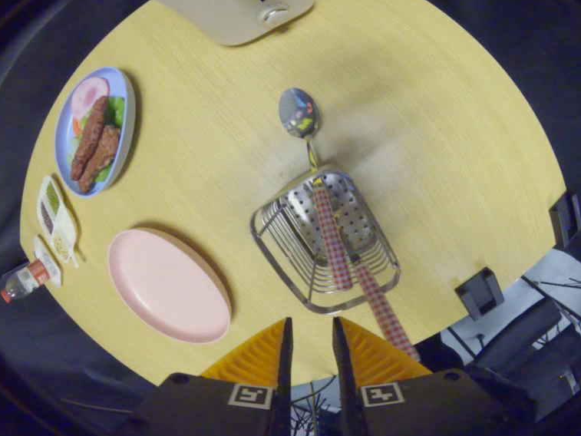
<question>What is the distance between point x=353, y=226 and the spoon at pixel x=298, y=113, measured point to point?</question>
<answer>Straight line: 14.0 centimetres.</answer>
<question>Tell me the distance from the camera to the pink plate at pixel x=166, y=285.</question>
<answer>31.2 centimetres or so.</answer>
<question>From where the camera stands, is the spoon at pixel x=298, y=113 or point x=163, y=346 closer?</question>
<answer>That's the spoon at pixel x=298, y=113.</answer>
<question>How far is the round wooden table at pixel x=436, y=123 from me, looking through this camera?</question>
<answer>About 21.0 centimetres from the camera.</answer>
